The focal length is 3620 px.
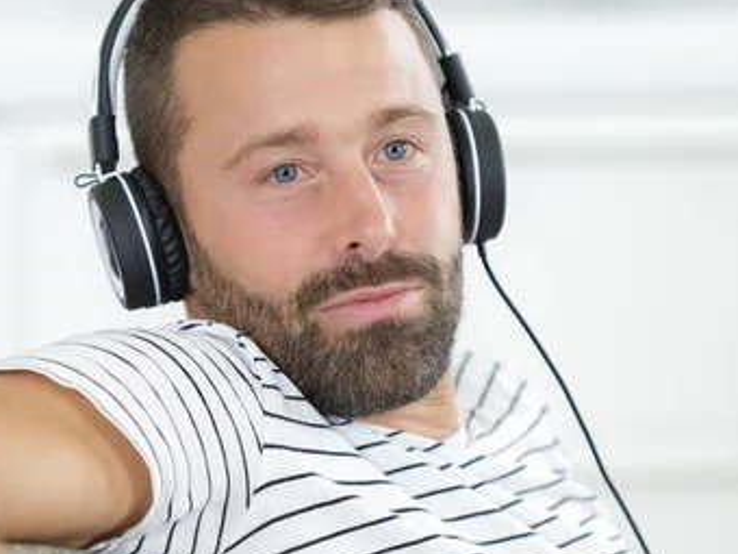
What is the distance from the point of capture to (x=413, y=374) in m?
2.34

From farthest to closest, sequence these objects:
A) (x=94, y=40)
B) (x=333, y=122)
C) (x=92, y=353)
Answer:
(x=94, y=40), (x=333, y=122), (x=92, y=353)

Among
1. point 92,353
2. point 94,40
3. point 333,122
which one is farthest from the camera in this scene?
point 94,40

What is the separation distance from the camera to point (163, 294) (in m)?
2.43

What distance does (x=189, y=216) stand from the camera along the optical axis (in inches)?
96.1

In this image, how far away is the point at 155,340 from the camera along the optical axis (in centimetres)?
209

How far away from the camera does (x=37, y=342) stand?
12.5 feet

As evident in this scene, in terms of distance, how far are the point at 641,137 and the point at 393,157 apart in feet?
4.79

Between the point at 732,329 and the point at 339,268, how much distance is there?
5.58 feet

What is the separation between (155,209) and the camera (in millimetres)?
2389

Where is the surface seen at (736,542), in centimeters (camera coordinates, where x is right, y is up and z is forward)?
(41, -30, 407)

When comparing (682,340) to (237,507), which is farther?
(682,340)

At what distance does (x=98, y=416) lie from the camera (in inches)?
75.4

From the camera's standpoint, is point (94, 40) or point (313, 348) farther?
point (94, 40)

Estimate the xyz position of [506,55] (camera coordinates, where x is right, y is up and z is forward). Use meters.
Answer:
(0.15, 0.23, 3.85)

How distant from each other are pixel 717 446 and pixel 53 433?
2.22 meters

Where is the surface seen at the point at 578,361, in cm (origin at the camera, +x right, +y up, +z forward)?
(23, -9, 396)

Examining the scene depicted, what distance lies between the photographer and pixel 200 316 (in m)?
2.46

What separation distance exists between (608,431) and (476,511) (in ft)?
5.57

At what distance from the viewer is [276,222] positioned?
7.77ft

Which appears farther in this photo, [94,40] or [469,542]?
[94,40]

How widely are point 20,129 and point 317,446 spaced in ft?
5.52

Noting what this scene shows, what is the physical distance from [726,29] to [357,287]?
1.62 meters
